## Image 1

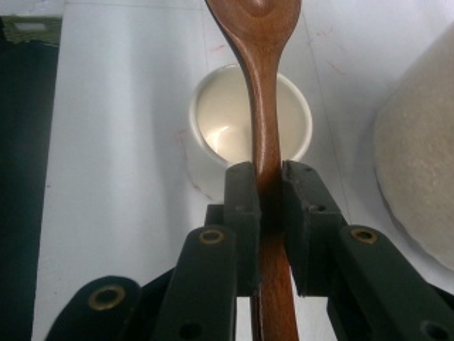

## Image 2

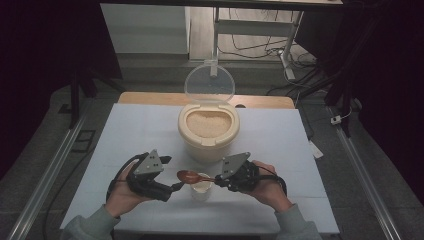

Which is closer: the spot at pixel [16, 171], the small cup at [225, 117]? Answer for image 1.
The small cup at [225, 117]
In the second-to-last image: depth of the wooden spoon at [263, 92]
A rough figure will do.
10 cm
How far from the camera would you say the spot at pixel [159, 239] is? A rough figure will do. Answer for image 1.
19 cm
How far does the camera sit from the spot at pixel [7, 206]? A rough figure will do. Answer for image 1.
28 cm
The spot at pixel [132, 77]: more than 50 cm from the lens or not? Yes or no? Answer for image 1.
No
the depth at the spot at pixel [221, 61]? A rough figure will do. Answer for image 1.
25 cm
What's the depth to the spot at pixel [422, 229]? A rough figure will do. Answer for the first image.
18 cm
